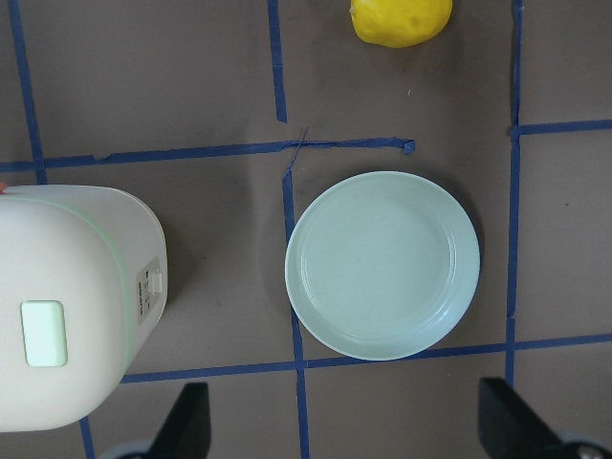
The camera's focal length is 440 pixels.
From the lens, the point at (67, 215) is about 29.1 cm away.
Of the point at (208, 98) and the point at (272, 445), the one with the larger depth is the point at (272, 445).
Between the point at (134, 257) and the point at (592, 267), the one that comes first in depth is the point at (134, 257).
The point at (382, 365) is at a depth of 49.8 cm.
The point at (166, 138) has a depth from the camera of 44.0 cm.
The vector from the point at (272, 445) to the point at (67, 215) has a length of 35.9 cm.
Straight-line distance, the point at (382, 365) to the point at (208, 98): 34.1 cm.
